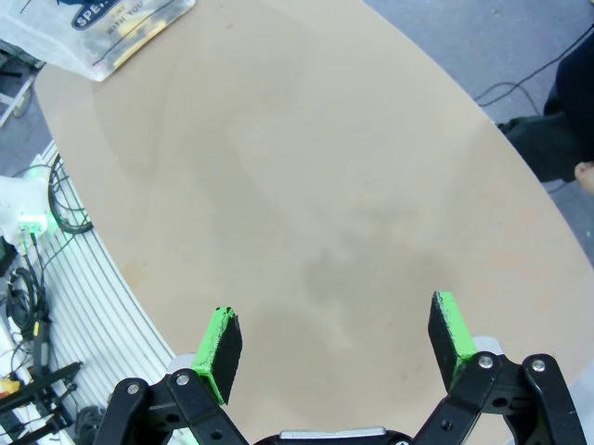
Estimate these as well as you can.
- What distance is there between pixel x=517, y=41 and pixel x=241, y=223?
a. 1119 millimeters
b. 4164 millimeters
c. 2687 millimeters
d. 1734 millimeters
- d
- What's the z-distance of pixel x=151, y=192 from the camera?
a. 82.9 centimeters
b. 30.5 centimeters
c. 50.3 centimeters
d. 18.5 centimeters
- c
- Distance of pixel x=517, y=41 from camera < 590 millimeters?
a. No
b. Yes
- a
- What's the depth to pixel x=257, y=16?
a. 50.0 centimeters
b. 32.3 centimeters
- a
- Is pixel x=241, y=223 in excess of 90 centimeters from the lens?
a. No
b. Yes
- a
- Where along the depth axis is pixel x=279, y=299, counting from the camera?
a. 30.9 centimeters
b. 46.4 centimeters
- b
